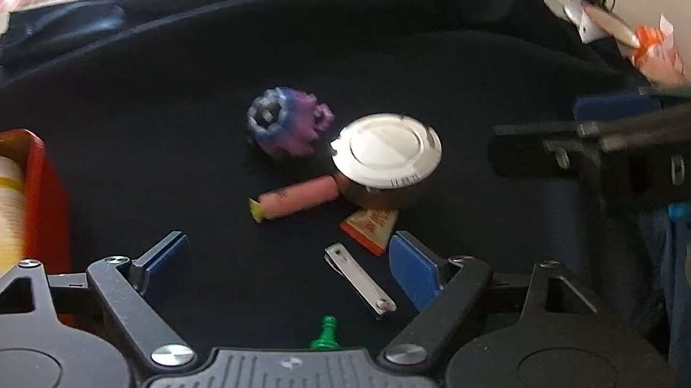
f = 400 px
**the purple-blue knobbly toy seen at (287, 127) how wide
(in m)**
0.05

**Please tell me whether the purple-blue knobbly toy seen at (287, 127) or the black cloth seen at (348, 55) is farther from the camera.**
black cloth

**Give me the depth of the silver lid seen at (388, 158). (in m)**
0.26

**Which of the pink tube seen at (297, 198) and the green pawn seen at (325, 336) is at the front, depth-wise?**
green pawn

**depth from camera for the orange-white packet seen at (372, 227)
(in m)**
0.25

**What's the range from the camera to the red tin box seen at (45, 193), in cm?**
21

